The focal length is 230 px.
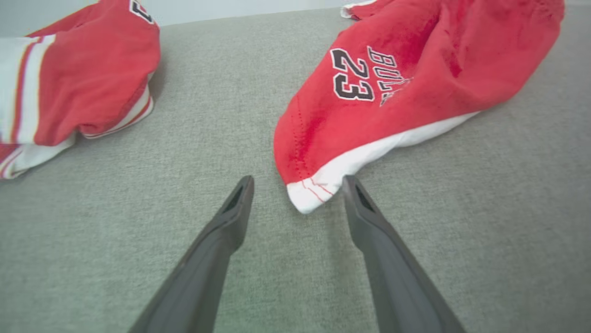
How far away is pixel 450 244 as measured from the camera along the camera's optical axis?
4.46 inches

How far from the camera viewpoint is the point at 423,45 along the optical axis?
0.549ft

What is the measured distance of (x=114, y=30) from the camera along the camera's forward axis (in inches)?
6.73

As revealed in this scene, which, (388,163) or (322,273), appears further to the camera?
(388,163)

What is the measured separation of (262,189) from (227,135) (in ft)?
0.16

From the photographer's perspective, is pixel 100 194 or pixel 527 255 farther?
pixel 100 194

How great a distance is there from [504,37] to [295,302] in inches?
9.89

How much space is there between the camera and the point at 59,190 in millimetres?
136

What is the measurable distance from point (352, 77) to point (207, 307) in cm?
14.5

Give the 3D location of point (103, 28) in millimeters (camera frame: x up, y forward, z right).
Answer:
(120, 169, -154)

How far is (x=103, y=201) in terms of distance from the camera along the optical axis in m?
0.13

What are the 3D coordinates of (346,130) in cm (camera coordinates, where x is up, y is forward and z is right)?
(2.8, 13.5, 3.1)

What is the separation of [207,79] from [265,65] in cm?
5.3

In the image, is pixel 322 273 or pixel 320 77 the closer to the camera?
pixel 322 273

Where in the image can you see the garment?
[415,69]

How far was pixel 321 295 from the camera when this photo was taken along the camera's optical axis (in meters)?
0.10

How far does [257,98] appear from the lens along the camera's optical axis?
17.2 cm

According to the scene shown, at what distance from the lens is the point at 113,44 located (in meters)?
0.17
